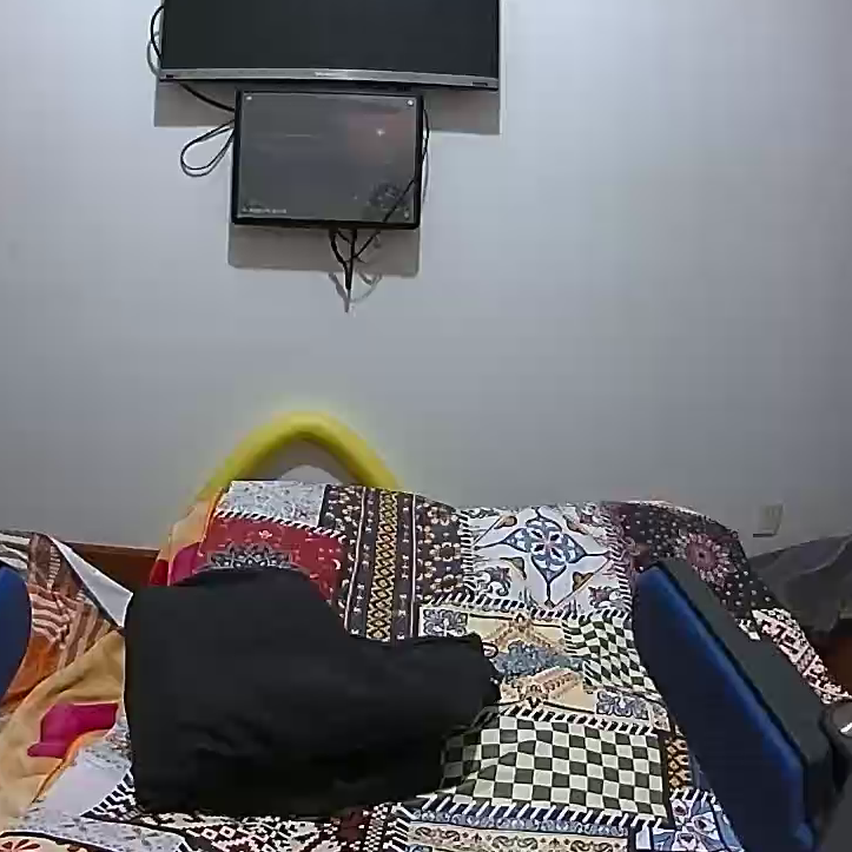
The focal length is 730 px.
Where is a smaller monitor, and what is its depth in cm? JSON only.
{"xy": [318, 156], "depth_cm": 146.0}
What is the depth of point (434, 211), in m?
1.554
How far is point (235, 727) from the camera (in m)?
0.450
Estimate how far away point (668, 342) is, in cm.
160.5
